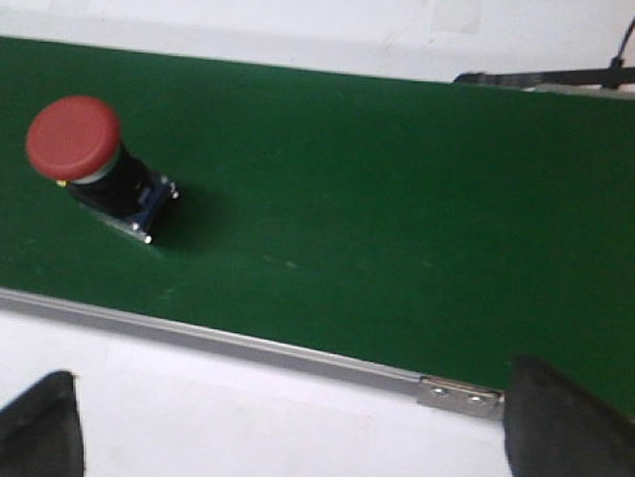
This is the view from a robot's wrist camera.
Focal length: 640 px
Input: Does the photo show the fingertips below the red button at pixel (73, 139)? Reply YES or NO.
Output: YES.
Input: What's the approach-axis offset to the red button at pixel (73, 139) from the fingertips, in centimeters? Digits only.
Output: 13.9
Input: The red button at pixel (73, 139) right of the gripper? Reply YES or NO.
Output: NO.
